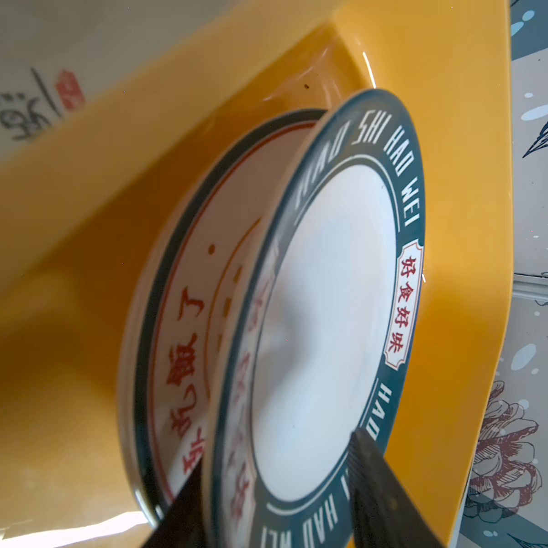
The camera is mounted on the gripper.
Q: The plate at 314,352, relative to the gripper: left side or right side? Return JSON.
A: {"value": "right"}
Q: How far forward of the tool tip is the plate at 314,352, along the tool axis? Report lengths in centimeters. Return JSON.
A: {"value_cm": 4}
